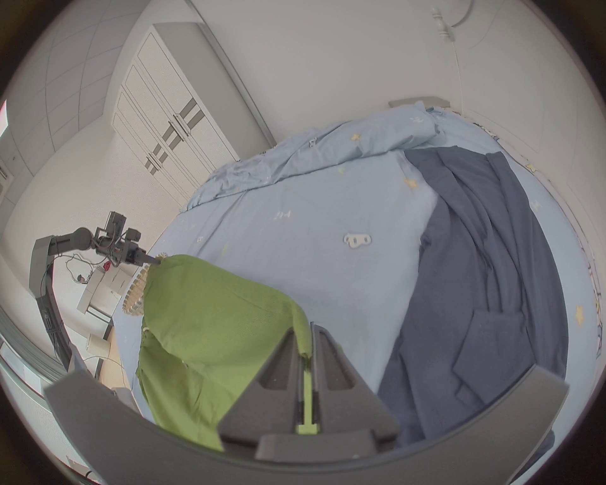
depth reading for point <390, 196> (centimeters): 32.0
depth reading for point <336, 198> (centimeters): 39.2
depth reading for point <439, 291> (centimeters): 16.8
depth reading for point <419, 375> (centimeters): 11.9
